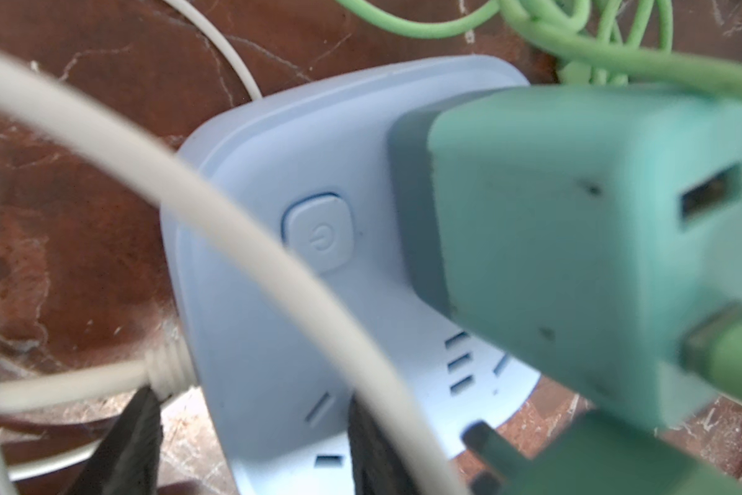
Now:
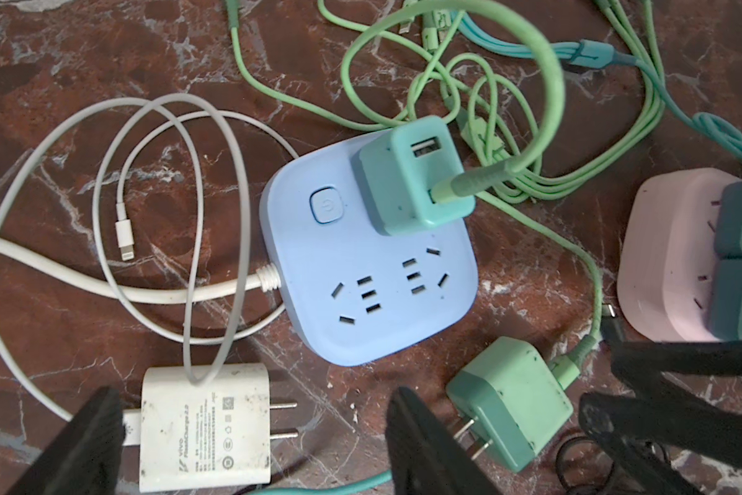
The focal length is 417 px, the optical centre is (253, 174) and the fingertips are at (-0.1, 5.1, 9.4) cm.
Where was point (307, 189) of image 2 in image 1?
[281, 190]
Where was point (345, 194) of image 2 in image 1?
[363, 210]
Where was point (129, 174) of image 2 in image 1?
out of view
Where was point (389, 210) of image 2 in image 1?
[505, 321]
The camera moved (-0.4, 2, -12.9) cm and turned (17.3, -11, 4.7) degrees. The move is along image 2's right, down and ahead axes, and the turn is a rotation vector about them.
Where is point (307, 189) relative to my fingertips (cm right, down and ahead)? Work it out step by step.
Same point in image 1: (281, 190)
Lens distortion: small
With the camera's turn undone = (281, 190) rotated by (-17.3, 11, -4.7) degrees = (375, 319)
Shift in y = 319 − 189 = 130 px
Pixels from centre = 319 − 174 = 145 px
Depth = (focal length × move down − pixels from centre × move ahead) ÷ shift = (417 × 2 − 145 × (-12.9)) ÷ 130 = (834 − (-1870.5)) ÷ 130 = 2704.5 ÷ 130 = 20.8 cm
Right of the camera = (x − centre x) × depth ÷ focal length = (307 − 253) × 20.8 ÷ 417 = 2.7 cm
Down from the camera = (y − centre y) × depth ÷ focal length = (189 − 174) × 20.8 ÷ 417 = 0.7 cm
From the fingertips = (right, down, depth) − fingertips = (2.7, 0.7, 20.8) − (-0.1, 5.1, 9.4) = (2.8, -4.4, 11.4) cm
Would the fingertips close on that exact spot? no
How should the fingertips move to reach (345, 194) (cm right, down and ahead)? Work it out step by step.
Same point in image 1: (363, 210)
Lens distortion: small
With the camera's turn undone = (363, 210) rotated by (-17.3, 11, -4.7) degrees = (476, 338)
Shift in y = 338 − 194 = 144 px
Pixels from centre = 338 − 174 = 164 px
Depth = (focal length × move down − pixels from centre × move ahead) ÷ shift = (417 × 2 − 164 × (-12.9)) ÷ 144 = (834 − (-2115.6)) ÷ 144 = 2949.6 ÷ 144 = 20.5 cm
Right of the camera = (x − centre x) × depth ÷ focal length = (345 − 253) × 20.5 ÷ 417 = 4.5 cm
Down from the camera = (y − centre y) × depth ÷ focal length = (194 − 174) × 20.5 ÷ 417 = 1.0 cm
From the fingertips = (right, down, depth) − fingertips = (4.5, 1.0, 20.5) − (-0.1, 5.1, 9.4) = (4.6, -4.1, 11.1) cm
Would the fingertips close on that exact spot? no
